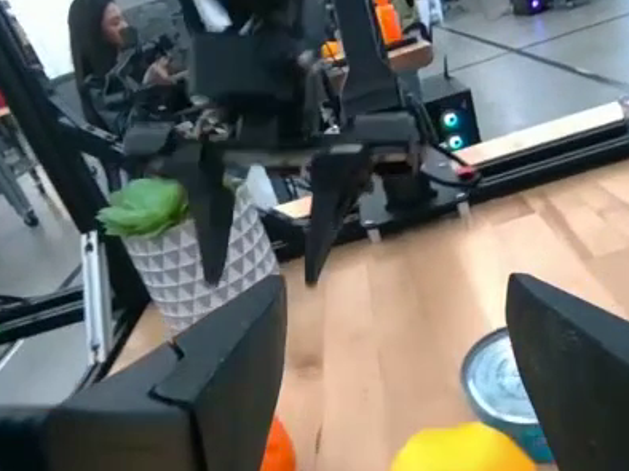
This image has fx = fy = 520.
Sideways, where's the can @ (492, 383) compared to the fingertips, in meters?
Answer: Right 0.075 m.
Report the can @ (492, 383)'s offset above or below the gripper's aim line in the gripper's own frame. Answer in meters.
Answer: Down 0.159 m.
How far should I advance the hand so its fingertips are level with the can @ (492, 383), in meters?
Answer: 0.165 m.
